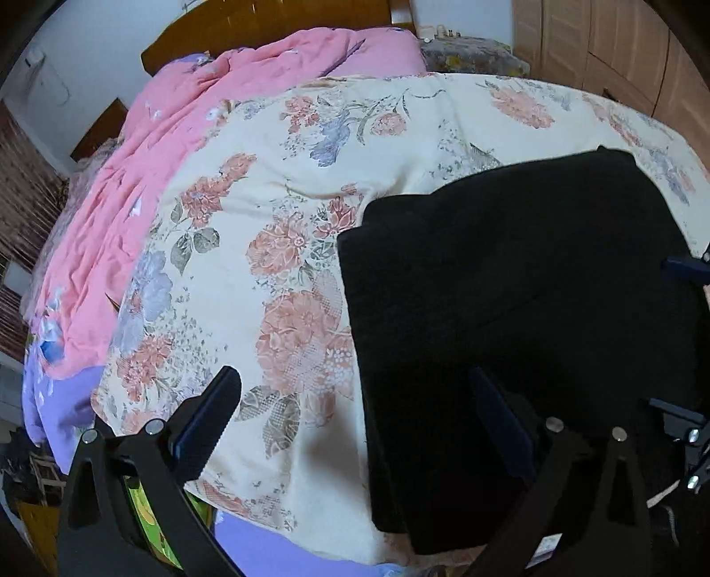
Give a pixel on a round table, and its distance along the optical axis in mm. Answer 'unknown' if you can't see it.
unknown

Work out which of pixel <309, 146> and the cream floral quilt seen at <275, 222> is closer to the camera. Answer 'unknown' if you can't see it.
cream floral quilt seen at <275, 222>

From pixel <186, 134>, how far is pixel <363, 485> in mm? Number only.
855

